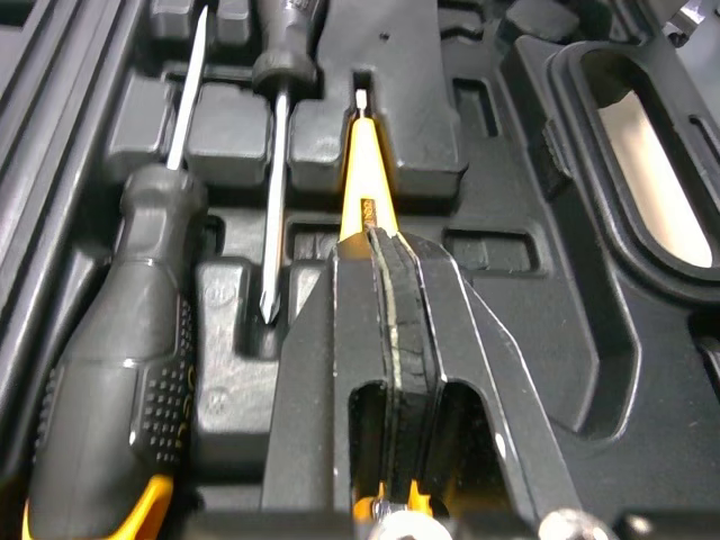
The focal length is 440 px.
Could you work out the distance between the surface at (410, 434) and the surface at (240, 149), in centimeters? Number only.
9.1

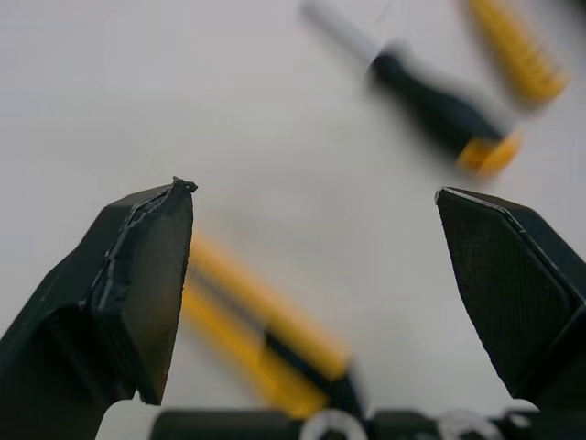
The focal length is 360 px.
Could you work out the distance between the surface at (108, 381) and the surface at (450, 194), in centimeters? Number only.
8.6

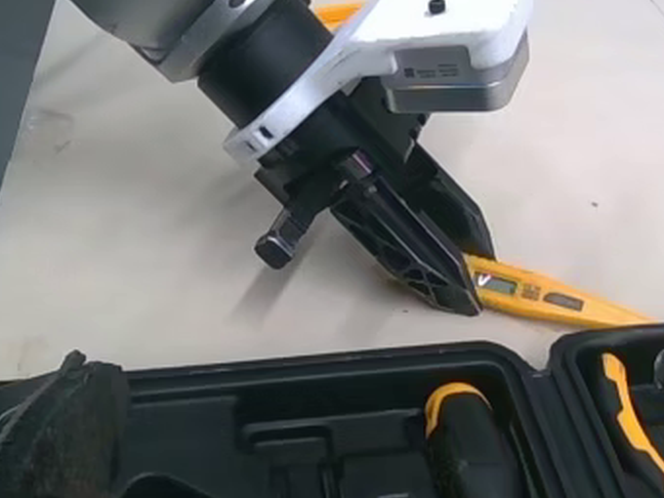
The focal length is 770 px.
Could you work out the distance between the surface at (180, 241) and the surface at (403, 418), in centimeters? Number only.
13.1

